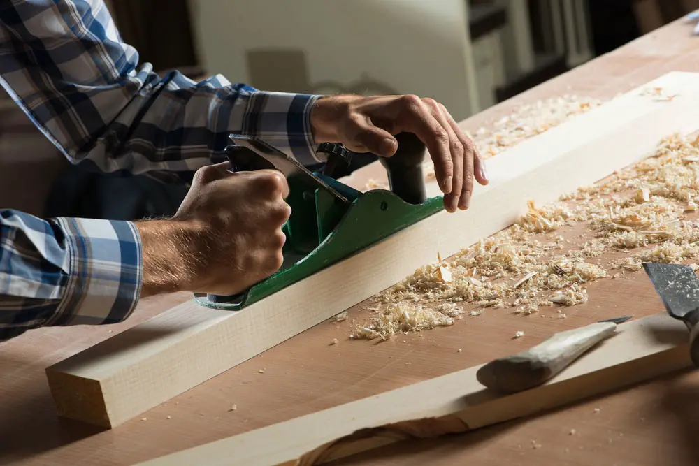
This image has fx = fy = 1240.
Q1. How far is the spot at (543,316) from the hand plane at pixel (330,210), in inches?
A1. 8 in

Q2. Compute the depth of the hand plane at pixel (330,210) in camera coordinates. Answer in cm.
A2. 102 cm

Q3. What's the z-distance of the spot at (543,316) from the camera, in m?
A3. 0.95 m

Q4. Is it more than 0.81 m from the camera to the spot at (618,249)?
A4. yes

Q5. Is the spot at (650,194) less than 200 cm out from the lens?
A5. yes

